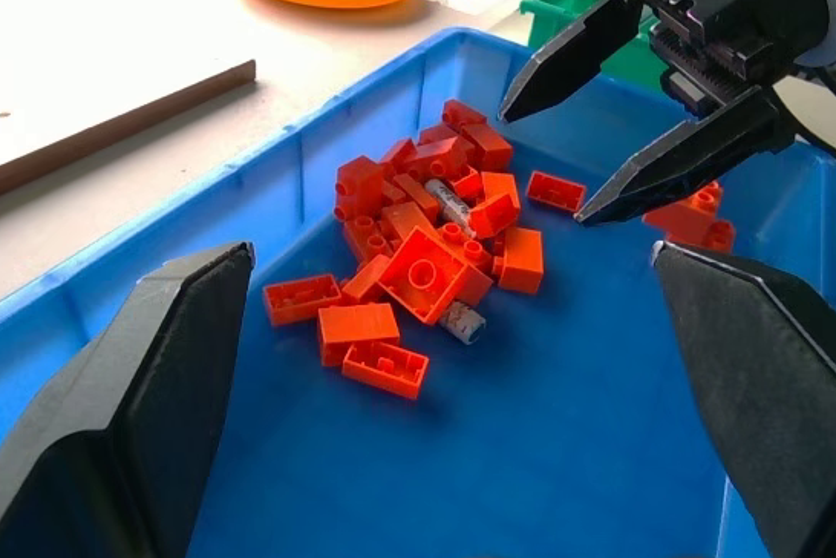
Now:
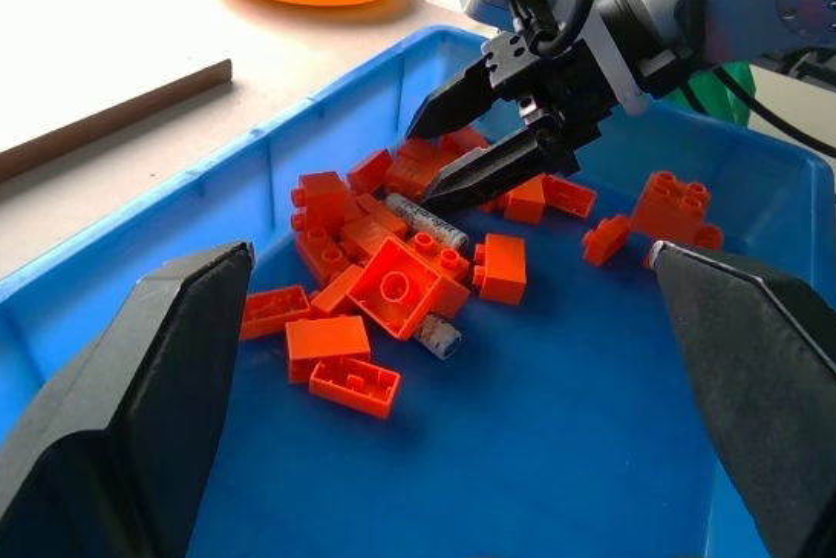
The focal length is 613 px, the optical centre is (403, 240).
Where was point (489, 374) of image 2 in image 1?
[511, 359]
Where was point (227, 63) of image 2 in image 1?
[251, 64]
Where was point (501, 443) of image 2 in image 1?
[525, 424]
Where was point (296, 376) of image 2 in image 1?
[329, 359]
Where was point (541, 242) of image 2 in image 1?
[560, 234]
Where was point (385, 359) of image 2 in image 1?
[414, 343]
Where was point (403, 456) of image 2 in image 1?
[433, 434]
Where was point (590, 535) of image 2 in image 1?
[611, 509]
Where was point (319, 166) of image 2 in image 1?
[345, 161]
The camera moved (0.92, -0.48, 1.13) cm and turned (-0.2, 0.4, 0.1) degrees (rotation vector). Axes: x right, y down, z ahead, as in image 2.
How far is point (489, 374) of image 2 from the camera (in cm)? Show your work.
In image 1: (511, 359)
Lens distortion: small
With the camera's turn undone = (511, 359) rotated by (0.2, -0.4, -0.1) degrees = (507, 356)
Disparity in x = 507 - 489 = 18 px
Pixels from centre = 507 - 403 = 104 px
Depth = (focal length * move right - pixels from centre * move ahead) / disparity = (613 * 0.92 - 104 * 1.13) / 18 = (563.96 - 117.52) / 18 = 446.44 / 18 = 24.8 cm
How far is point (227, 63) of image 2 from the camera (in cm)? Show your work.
In image 1: (251, 64)
Lens distortion: small
With the camera's turn undone = (251, 64) rotated by (0.2, -0.4, -0.1) degrees = (246, 62)
Disparity in x = 246 - 227 = 19 px
Pixels from centre = 246 - 403 = -157 px
Depth = (focal length * move right - pixels from centre * move ahead) / disparity = (613 * 0.92 - (-157) * 1.13) / 19 = (563.96 - (-177.41)) / 19 = 741.37 / 19 = 39.0 cm
